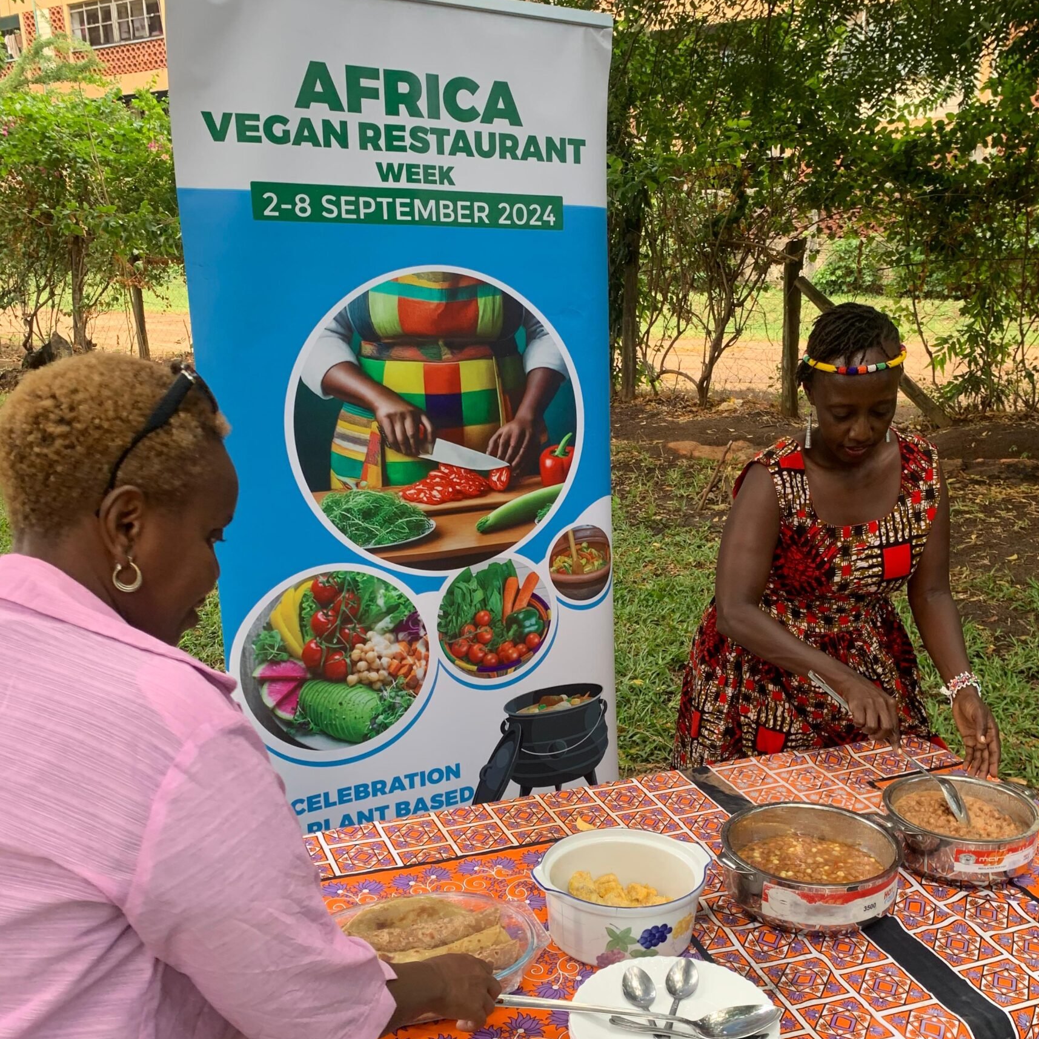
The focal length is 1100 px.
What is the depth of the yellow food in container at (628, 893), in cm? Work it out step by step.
Edge pixels: (568, 884), (671, 899)
Actual size ≈ 16.3 cm
Size in pixels = √((671 - 568)² + (899 - 884)²) = 104 px
Distance = focal length · actual size / size in pixels = 1100 · 16.3 / 104 = 172.4 cm
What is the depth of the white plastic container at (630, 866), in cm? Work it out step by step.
Edge pixels: (532, 876), (706, 876)
Actual size ≈ 26.6 cm
Size in pixels = 706 - 532 = 174 px
Distance = focal length · actual size / size in pixels = 1100 · 26.6 / 174 = 168.2 cm
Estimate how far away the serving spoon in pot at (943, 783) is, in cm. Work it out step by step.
Edge pixels: (811, 670), (969, 824)
Actual size ≈ 40.5 cm
Size in pixels = √((969 - 811)² + (824 - 670)²) = 221 px
Distance = focal length · actual size / size in pixels = 1100 · 40.5 / 221 = 201.6 cm
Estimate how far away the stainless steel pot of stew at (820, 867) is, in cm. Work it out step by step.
Edge pixels: (719, 863), (901, 863)
Actual size ≈ 29.9 cm
Size in pixels = 901 - 719 = 182 px
Distance = focal length · actual size / size in pixels = 1100 · 29.9 / 182 = 180.7 cm
